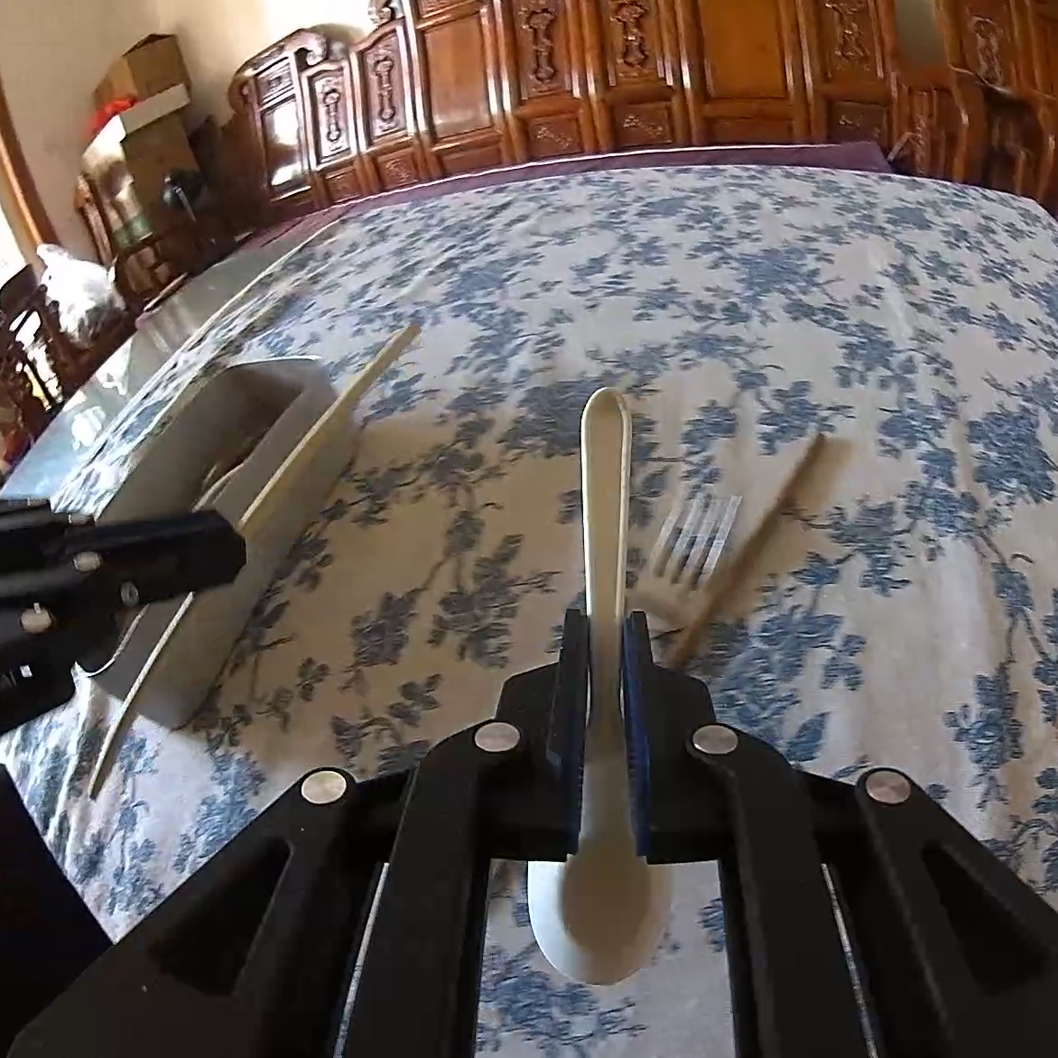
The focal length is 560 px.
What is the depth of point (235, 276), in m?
0.698
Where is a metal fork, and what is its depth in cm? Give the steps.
Position in the image: (690, 542)
Edges: (654, 543), (714, 571)
Size in pixels = √((714 − 654)² + (571 − 543)²) = 66 px
Real size ≈ 2.6 cm
Depth = focal length × real size / size in pixels = 560 × 2.6 / 66 = 22.1 cm
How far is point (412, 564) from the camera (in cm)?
23.1
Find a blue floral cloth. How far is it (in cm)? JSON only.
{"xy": [1021, 595], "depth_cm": 16.7}
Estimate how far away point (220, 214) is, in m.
1.441
